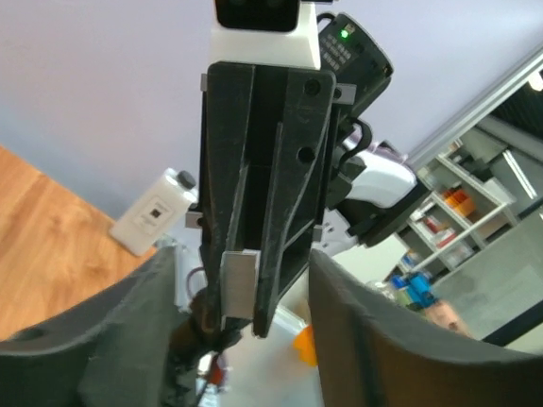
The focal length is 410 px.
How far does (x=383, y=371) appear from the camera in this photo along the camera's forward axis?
2.68 inches

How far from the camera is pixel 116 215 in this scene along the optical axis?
2.741 feet

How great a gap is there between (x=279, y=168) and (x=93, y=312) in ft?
0.38

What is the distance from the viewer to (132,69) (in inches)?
27.53

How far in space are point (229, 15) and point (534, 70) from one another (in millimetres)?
837

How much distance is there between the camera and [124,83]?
0.71 metres

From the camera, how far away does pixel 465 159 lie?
4.66m

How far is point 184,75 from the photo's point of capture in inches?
28.55

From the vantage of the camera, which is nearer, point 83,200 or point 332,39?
point 332,39

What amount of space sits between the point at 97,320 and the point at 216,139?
12.3cm

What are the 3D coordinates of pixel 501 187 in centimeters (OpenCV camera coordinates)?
(236.7, -16.4, 435.6)

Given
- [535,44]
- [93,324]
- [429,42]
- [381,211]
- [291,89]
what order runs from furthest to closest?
[535,44], [429,42], [381,211], [291,89], [93,324]

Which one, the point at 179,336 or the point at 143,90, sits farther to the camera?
the point at 143,90

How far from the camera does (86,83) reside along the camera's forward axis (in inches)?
27.24

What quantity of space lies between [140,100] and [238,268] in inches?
25.61

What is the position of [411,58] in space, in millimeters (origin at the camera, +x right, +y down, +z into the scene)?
(261, -273, 784)

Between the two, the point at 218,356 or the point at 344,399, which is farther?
the point at 218,356

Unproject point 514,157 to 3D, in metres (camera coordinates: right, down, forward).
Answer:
(2.539, -0.485, 4.443)

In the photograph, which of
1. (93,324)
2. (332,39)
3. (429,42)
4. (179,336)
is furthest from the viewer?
(429,42)

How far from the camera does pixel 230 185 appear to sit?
0.18 m

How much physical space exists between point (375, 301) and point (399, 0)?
75.7cm

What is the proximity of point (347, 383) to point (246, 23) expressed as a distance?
182mm

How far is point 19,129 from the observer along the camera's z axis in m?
0.70
